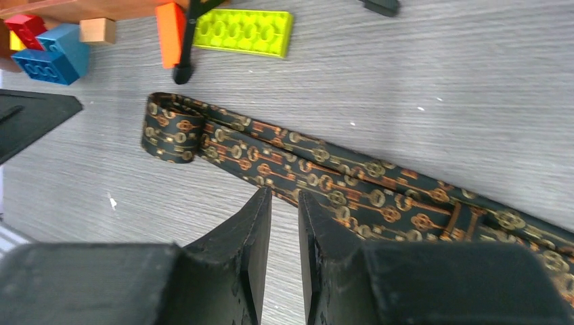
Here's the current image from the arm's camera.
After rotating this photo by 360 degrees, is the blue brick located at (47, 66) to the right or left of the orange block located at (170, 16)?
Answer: Left
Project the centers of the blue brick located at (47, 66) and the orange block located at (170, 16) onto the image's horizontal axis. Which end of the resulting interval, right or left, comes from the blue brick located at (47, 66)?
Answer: Left
